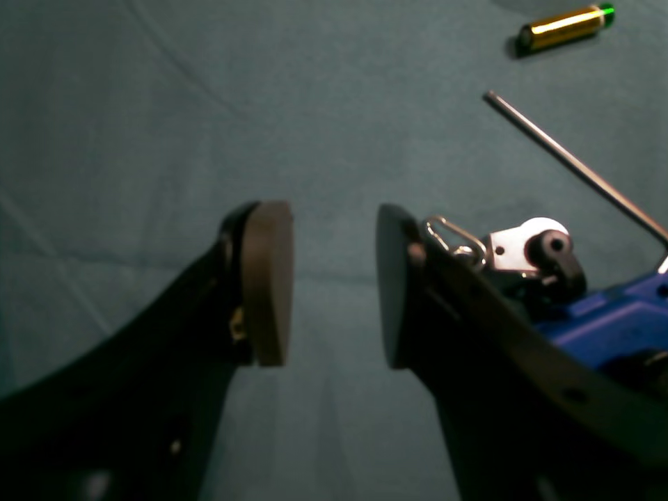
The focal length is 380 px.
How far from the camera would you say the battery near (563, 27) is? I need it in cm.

Roughly 20.9 cm.

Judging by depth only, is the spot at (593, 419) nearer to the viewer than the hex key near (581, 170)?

Yes.

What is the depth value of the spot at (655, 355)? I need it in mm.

Roughly 159 mm.

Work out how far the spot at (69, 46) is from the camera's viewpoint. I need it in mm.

I'd estimate 209 mm.

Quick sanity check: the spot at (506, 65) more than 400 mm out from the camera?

No.

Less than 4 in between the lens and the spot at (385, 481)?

No.

